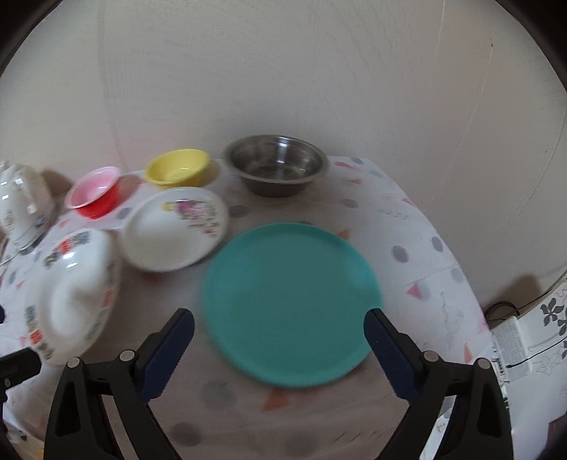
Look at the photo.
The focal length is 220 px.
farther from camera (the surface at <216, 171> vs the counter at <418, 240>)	the surface at <216, 171>
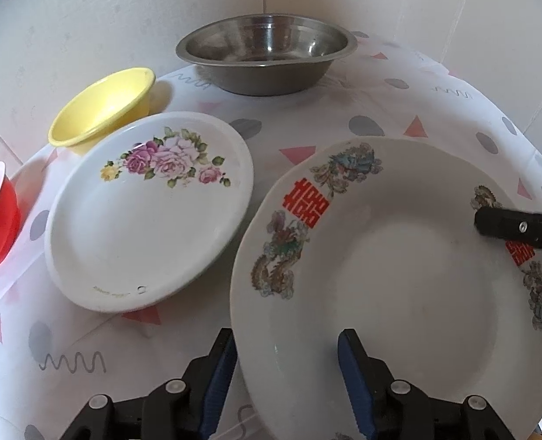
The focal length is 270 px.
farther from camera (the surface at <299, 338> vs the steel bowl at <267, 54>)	the steel bowl at <267, 54>
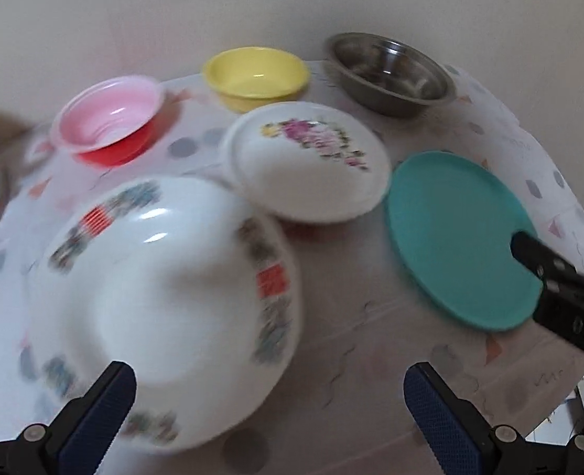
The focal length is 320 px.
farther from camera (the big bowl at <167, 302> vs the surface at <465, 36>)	the surface at <465, 36>
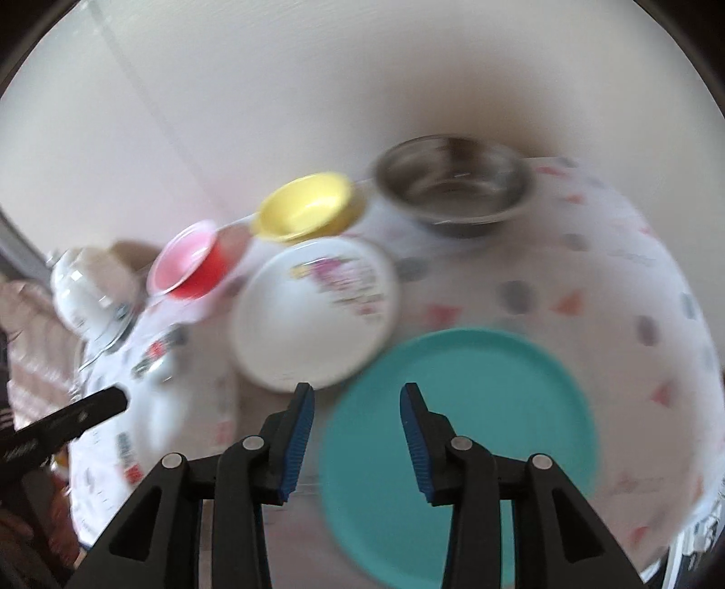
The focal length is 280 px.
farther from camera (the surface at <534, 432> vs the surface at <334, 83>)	the surface at <334, 83>
